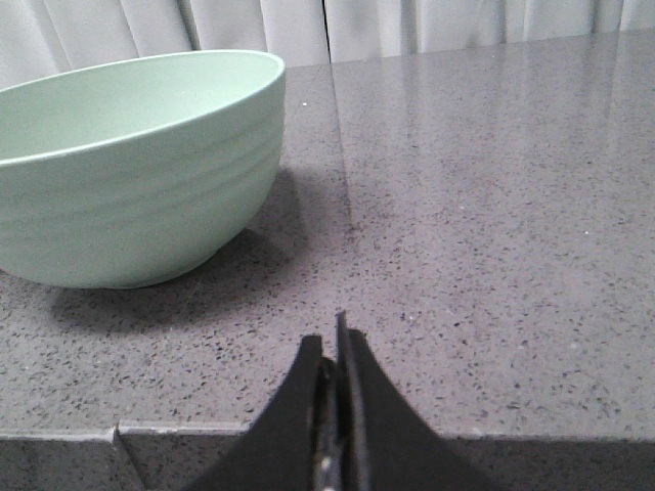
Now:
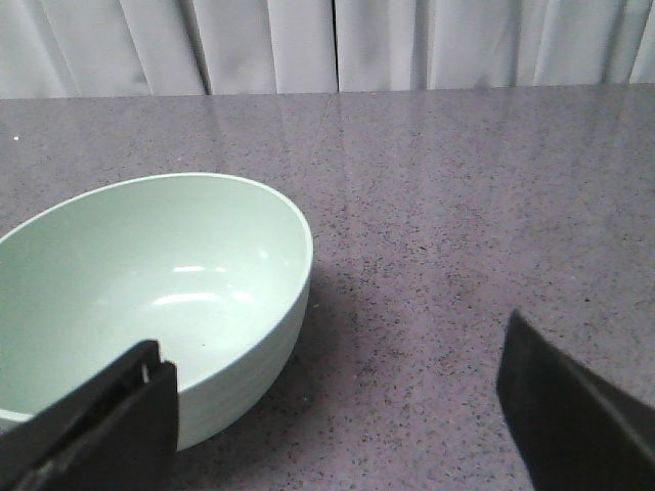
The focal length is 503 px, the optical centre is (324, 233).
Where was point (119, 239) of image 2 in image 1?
[95, 124]
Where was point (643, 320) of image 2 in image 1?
[651, 171]
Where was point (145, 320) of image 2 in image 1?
hidden
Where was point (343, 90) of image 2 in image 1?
[335, 60]
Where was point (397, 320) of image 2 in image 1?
[387, 194]
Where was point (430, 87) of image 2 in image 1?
[420, 51]
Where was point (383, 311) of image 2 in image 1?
[373, 190]
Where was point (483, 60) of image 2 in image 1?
[471, 18]
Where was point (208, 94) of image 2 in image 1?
hidden
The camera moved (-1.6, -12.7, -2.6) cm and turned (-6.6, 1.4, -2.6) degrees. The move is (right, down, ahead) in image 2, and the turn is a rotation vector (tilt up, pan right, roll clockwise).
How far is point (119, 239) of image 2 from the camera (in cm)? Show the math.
Same point in image 1: (95, 124)
Lens distortion: small
With the camera's turn undone = (95, 124) rotated by (6.6, -1.4, 2.6) degrees = (79, 49)
Shift in y = 49 − 239 = -190 px
Pixels from centre = 49 − 233 = -184 px
Depth = (focal length × move down − pixels from centre × move ahead) / shift = (503 × (-12.7) − (-184) × (-2.6)) / (-190) = (-6388.1 − 478.4) / (-190) = -6866.5 / (-190) = 36.1 cm
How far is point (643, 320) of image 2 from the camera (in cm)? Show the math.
Same point in image 1: (651, 171)
Lens distortion: small
With the camera's turn undone = (651, 171) rotated by (6.6, -1.4, 2.6) degrees = (644, 127)
Shift in y = 127 − 320 = -193 px
Pixels from centre = 127 − 233 = -106 px
Depth = (focal length × move down − pixels from centre × move ahead) / shift = (503 × (-12.7) − (-106) × (-2.6)) / (-193) = (-6388.1 − 275.6) / (-193) = -6663.7 / (-193) = 34.5 cm
